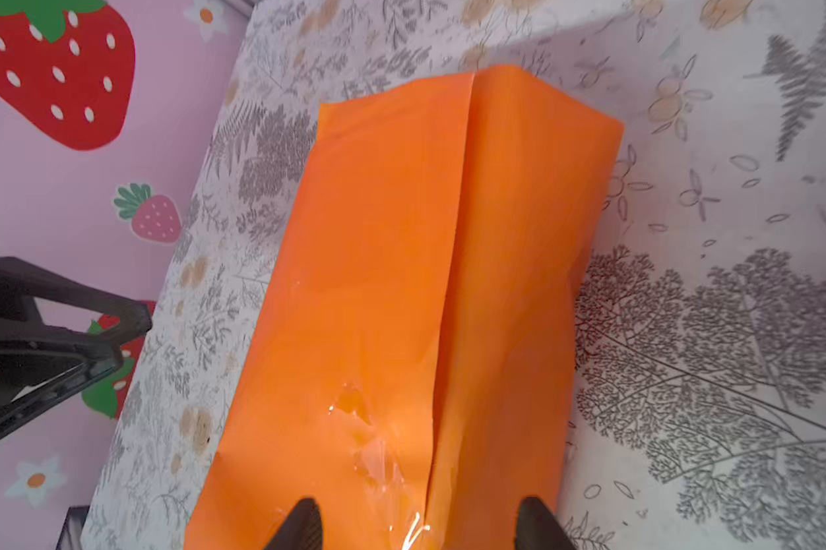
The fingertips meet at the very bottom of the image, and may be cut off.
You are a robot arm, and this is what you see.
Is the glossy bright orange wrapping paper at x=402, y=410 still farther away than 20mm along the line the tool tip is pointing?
yes
